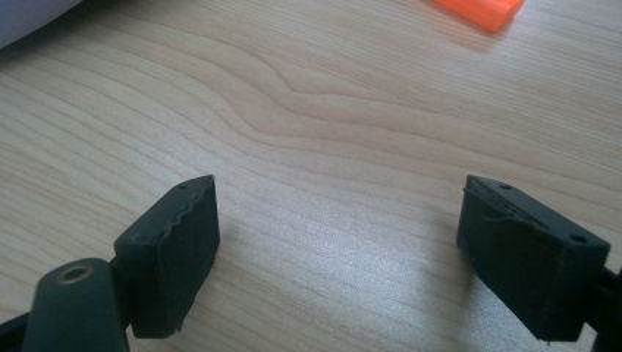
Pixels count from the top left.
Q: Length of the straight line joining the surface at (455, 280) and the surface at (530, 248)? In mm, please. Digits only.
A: 38
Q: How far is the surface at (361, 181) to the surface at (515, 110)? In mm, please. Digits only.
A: 73
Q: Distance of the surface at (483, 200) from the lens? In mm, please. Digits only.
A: 78
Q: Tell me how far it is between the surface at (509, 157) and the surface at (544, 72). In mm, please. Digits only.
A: 52
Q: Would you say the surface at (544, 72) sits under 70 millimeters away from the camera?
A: No
